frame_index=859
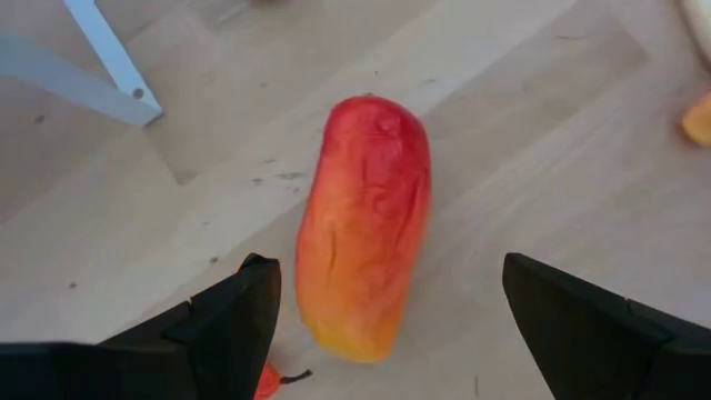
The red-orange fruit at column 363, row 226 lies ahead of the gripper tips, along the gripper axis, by 4cm.
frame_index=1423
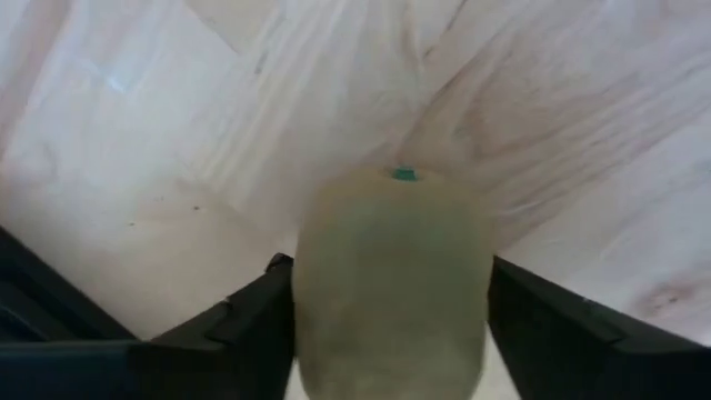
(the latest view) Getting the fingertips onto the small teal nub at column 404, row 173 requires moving 0cm right, 3cm up and 1cm back.
